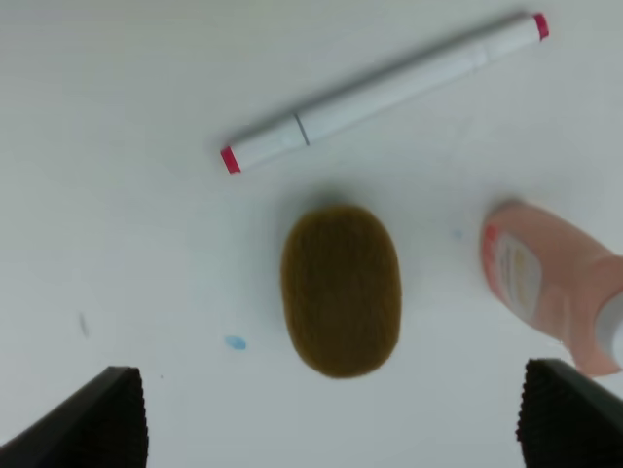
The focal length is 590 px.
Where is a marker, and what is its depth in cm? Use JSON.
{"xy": [380, 90], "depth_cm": 25.5}
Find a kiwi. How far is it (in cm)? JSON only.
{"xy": [341, 290], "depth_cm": 24.8}
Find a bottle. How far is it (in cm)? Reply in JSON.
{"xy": [550, 292], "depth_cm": 23.0}
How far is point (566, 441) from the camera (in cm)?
10.4
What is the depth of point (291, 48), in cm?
25.6
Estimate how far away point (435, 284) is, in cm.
29.7
